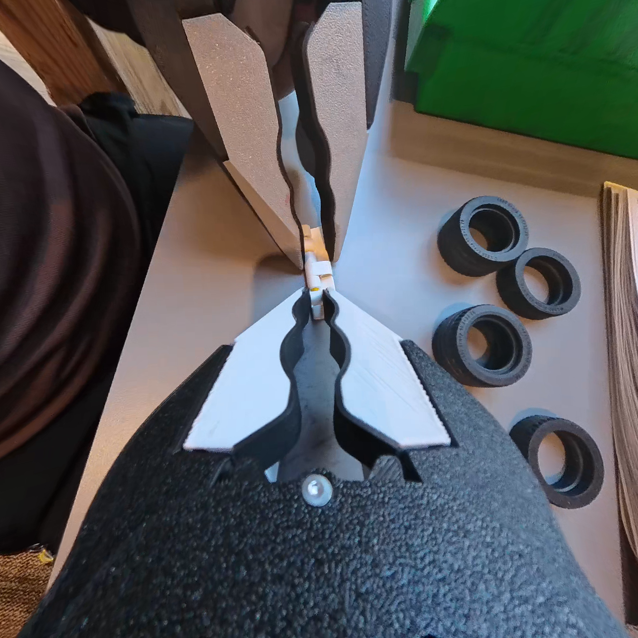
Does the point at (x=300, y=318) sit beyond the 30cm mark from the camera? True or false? False.
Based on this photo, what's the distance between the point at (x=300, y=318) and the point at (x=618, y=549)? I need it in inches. It's about 8.2in.
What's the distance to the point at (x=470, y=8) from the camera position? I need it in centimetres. Approximately 13.1cm.
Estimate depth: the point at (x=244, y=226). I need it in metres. Somewhere near 0.161m.
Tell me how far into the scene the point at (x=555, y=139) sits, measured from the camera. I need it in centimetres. Somewhere near 19.6cm.
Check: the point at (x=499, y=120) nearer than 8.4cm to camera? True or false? False.
